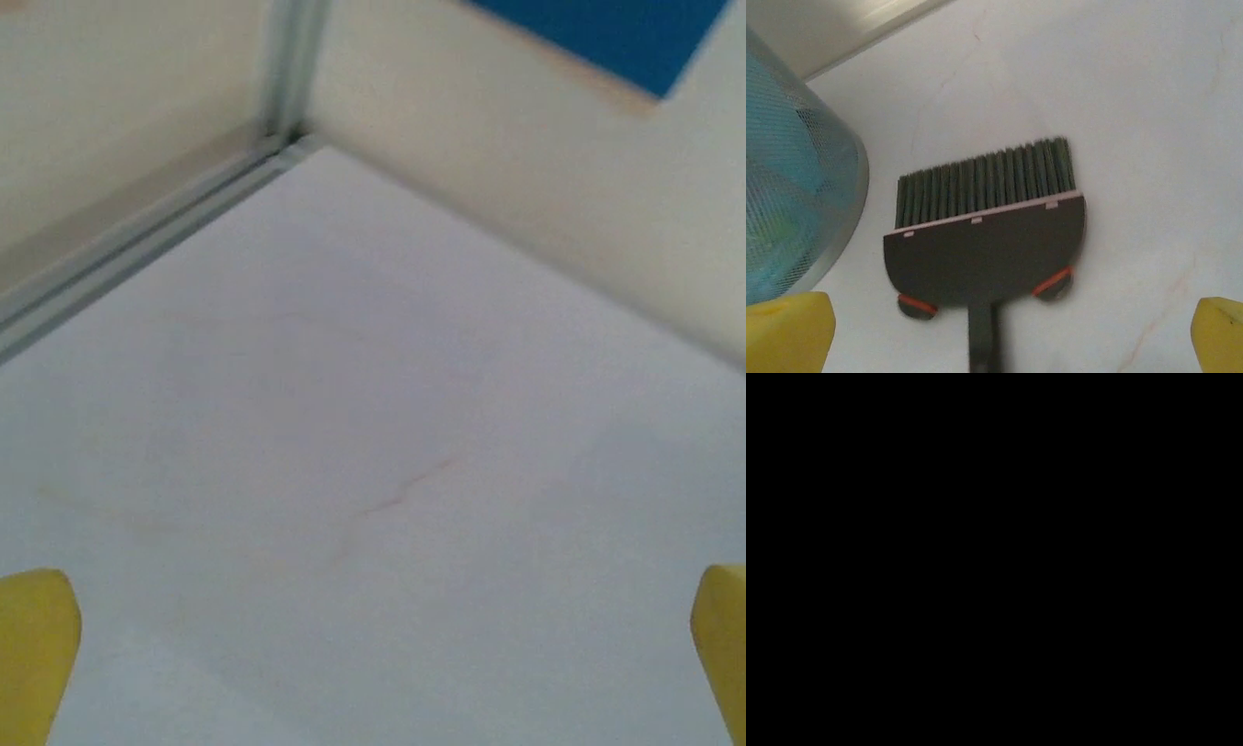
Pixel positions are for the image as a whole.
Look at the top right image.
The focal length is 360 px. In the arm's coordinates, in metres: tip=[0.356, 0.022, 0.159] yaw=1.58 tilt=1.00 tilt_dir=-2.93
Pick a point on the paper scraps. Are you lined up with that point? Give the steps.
Paper scraps: pixel (757, 216)
Spot straight below the gripper: (1082, 352)
Error right in the image ~ -0.189 m
Error up in the image ~ 0.075 m
Image right, in the arm's axes = (cos(yaw), sin(yaw)) = (cos(1.58), sin(1.58)) = (-0.009, 1.000)
Image up, in the arm's axes = (-sin(yaw), cos(yaw)) = (-1.000, -0.009)
Move = error right * image right + error up * image up = -0.189 * (-0.009, 1.000) + 0.075 * (-1.000, -0.009) = (-0.073, -0.190) m
Goal = tip + move = (0.356, 0.022) + (-0.073, -0.190) = (0.283, -0.168) m
Distance to move = sqrt((-0.073)**2 + (-0.190)**2) = 0.204 m
Lined up (within 0.02 m)? 0.204 >= 0.02, so no
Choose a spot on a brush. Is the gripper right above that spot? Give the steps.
Brush: pixel (986, 248)
Spot straight below the gripper: (1082, 352)
Error right in the image ~ -0.057 m
Error up in the image ~ 0.065 m
Image right, in the arm's axes = (cos(yaw), sin(yaw)) = (cos(1.58), sin(1.58)) = (-0.009, 1.000)
Image up, in the arm's axes = (-sin(yaw), cos(yaw)) = (-1.000, -0.009)
Move = error right * image right + error up * image up = -0.057 * (-0.009, 1.000) + 0.065 * (-1.000, -0.009) = (-0.064, -0.058) m
Goal = tip + move = (0.356, 0.022) + (-0.064, -0.058) = (0.292, -0.036) m
Distance to move = sqrt((-0.064)**2 + (-0.058)**2) = 0.086 m
Lined up (within 0.02 m)? 0.086 >= 0.02, so no
